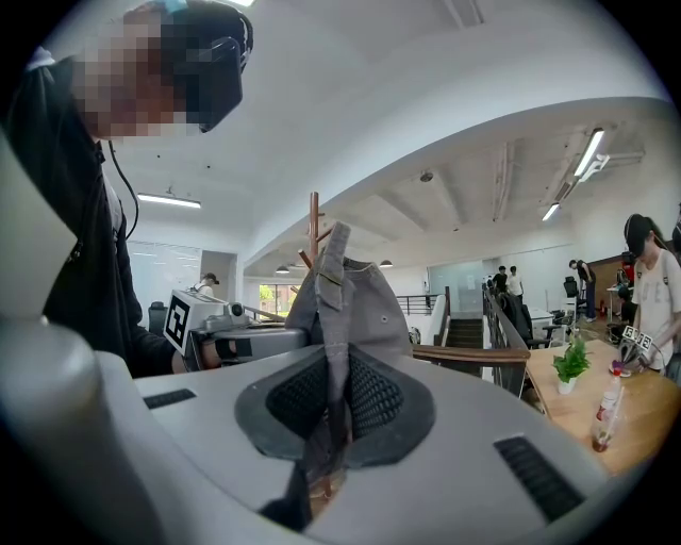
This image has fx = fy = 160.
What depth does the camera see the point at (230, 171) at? 2543 millimeters
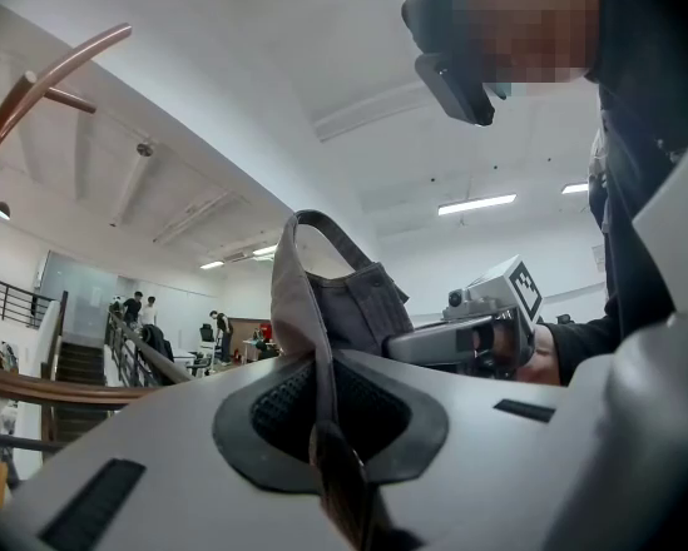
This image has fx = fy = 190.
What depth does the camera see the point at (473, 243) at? 3487 millimeters
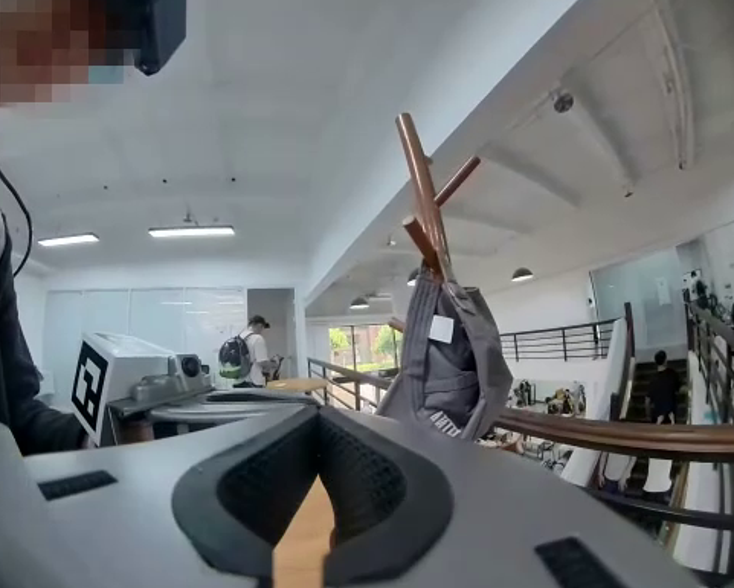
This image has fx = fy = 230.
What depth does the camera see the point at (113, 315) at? 2602 millimeters
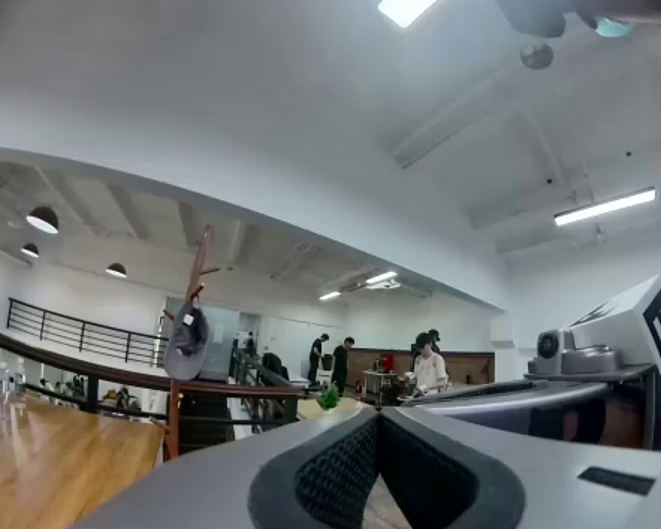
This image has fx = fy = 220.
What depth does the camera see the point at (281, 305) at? 6199 millimeters
